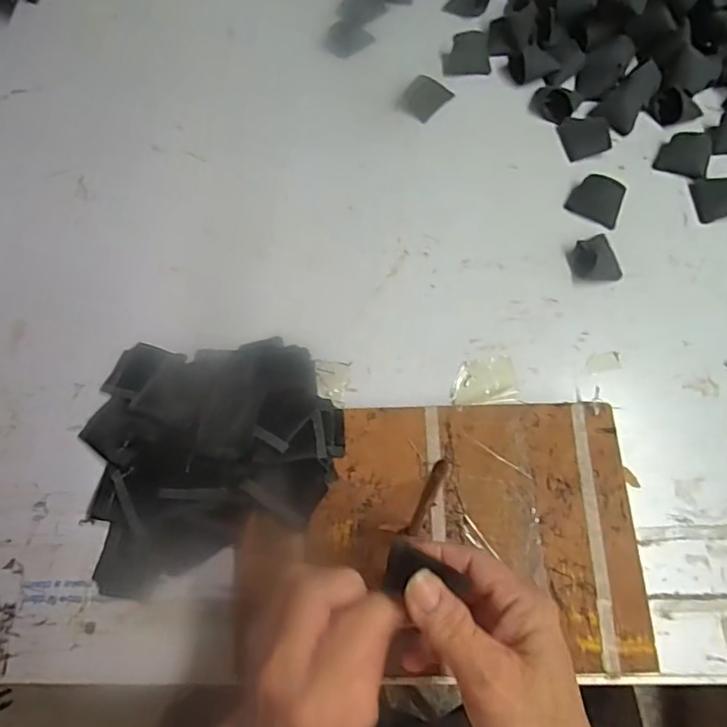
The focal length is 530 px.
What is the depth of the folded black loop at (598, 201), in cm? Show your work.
Opposite edges: (572, 189), (620, 211)
True size: about 4.6 cm
Apparent size = sqrt((620 - 572)^2 + (211 - 189)^2) = 53 px
Distance from the camera = focal length * true size / apparent size = 530 * 4.6 / 53 = 46.0 cm
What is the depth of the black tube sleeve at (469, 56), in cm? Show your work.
Opposite edges: (442, 55), (489, 55)
True size: about 4.7 cm
Apparent size = 489 - 442 = 47 px
Distance from the camera = focal length * true size / apparent size = 530 * 4.7 / 47 = 53.0 cm
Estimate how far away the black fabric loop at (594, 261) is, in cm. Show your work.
Opposite edges: (566, 258), (617, 258)
True size: about 4.3 cm
Apparent size = 617 - 566 = 51 px
Distance from the camera = focal length * true size / apparent size = 530 * 4.3 / 51 = 44.7 cm
